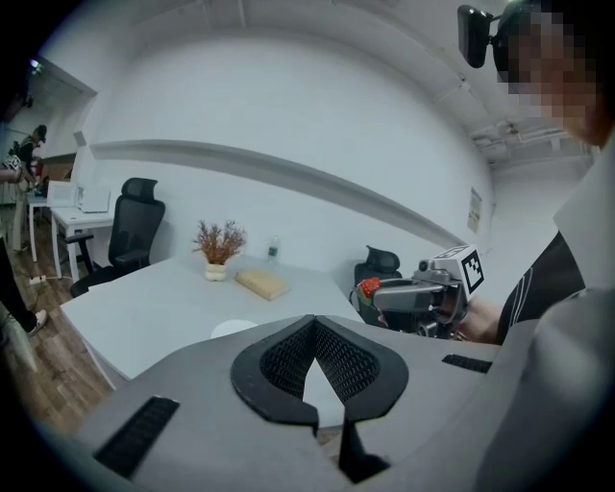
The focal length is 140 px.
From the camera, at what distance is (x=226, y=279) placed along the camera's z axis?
627mm

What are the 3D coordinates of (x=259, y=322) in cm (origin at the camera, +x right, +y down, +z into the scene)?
(-16.2, 25.1, 42.6)

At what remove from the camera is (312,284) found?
2.857ft

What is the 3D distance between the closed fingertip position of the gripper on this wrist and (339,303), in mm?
673

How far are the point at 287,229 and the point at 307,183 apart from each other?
38.0 centimetres

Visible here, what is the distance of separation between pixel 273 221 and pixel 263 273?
1.530 ft

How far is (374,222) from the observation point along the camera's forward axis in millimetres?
1182

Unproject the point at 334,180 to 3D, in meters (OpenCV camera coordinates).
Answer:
(0.181, -0.476, 0.997)

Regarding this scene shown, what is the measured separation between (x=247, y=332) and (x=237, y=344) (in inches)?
0.48

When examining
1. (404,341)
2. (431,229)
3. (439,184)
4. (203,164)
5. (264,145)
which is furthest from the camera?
(431,229)

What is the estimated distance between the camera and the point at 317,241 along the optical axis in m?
1.129

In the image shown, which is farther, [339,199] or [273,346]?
[339,199]

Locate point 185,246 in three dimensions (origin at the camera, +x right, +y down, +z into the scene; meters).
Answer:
(-0.998, 0.009, 0.962)

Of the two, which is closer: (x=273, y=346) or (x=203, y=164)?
(x=273, y=346)

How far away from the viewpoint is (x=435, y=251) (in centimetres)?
136.5

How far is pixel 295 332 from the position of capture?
79 millimetres

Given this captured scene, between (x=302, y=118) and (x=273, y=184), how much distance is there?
1.691ft

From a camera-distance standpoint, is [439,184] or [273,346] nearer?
[273,346]

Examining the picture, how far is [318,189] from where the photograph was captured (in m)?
1.070

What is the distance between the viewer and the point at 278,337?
7.0cm

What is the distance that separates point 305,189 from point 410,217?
103.1 cm

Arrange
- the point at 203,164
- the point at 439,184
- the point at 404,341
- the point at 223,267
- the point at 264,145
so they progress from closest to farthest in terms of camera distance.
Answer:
the point at 404,341
the point at 223,267
the point at 264,145
the point at 203,164
the point at 439,184

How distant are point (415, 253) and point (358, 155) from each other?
1112 millimetres

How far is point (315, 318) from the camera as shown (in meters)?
0.099

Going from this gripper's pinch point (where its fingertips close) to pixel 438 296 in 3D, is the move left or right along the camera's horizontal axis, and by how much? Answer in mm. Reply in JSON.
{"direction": "right", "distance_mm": 165}

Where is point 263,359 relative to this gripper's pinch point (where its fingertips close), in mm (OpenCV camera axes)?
(-29, -1, -55)

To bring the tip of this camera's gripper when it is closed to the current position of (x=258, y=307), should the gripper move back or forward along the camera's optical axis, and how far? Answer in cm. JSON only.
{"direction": "forward", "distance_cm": 39.2}
